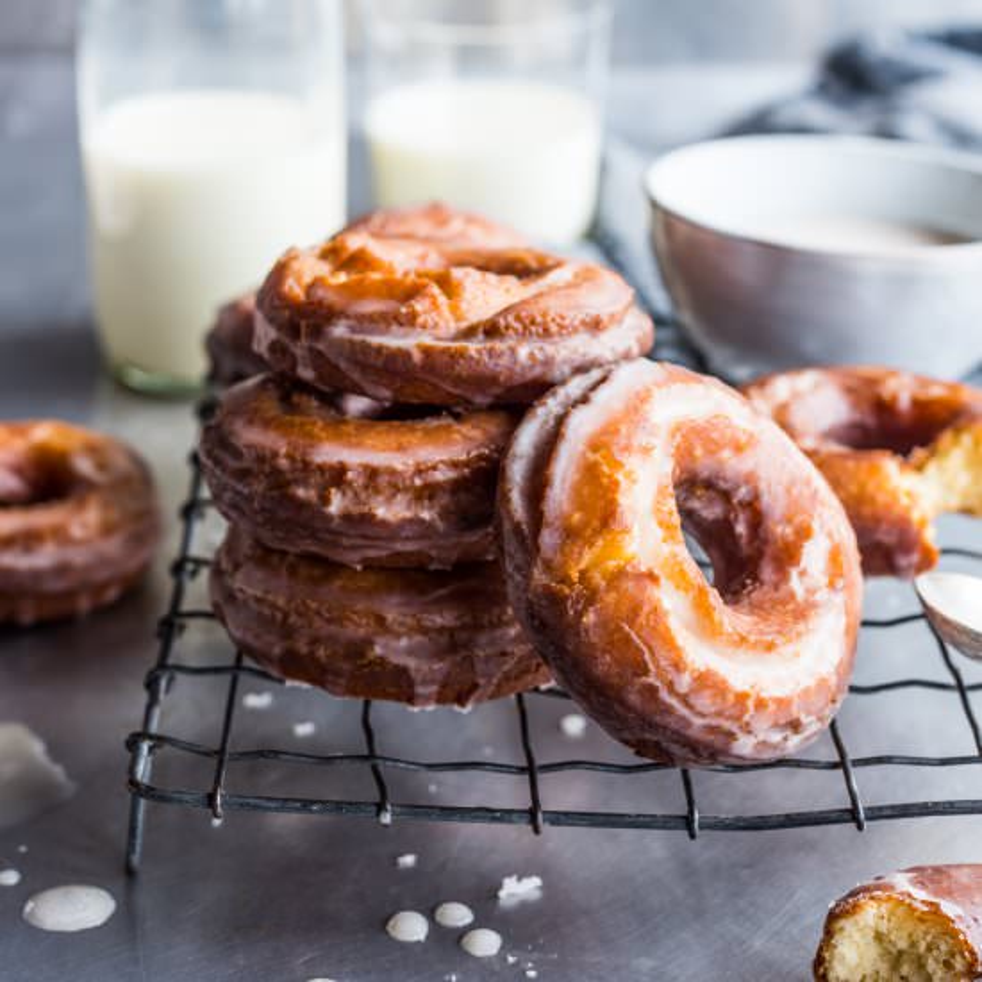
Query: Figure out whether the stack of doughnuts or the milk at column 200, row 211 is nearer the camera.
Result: stack of doughnuts
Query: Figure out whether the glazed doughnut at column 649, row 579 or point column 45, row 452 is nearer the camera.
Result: glazed doughnut at column 649, row 579
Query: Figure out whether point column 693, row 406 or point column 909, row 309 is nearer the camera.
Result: point column 693, row 406
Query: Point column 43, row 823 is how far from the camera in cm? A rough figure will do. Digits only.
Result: 52
